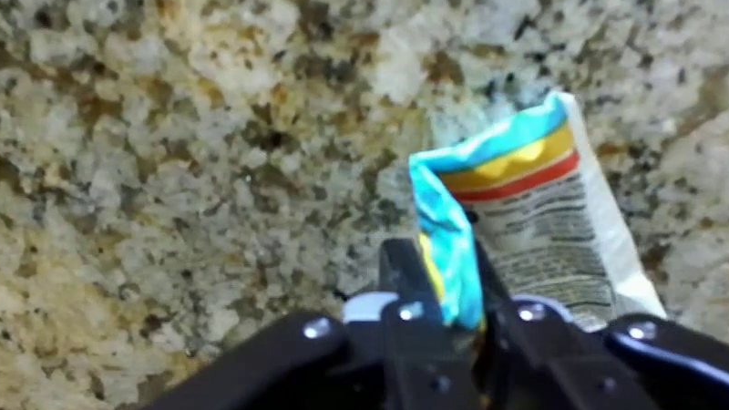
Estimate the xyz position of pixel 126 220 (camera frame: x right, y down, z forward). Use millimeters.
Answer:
(-67, 4, 184)

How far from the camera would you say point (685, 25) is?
5.99 inches

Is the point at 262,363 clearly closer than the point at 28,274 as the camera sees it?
Yes

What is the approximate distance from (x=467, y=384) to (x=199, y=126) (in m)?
0.105

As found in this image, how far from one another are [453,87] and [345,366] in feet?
0.247

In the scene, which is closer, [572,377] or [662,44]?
[572,377]

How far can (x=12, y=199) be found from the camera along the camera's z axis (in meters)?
0.185

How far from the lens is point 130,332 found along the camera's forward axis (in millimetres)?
198

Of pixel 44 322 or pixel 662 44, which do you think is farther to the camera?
pixel 44 322

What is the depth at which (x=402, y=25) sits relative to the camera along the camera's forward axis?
15.8cm

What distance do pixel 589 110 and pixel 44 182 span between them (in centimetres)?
14.4

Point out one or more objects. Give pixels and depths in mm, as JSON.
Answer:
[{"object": "sachet", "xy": [533, 241], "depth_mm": 158}, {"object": "counter", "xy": [92, 130], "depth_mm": 175}]

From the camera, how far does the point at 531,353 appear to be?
0.376 feet

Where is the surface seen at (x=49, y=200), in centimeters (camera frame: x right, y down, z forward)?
(-9.0, -0.1, 18.4)

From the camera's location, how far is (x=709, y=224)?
0.550ft

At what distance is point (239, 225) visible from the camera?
0.593ft

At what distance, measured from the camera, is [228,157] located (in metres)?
0.174

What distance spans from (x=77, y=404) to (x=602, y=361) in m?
0.173
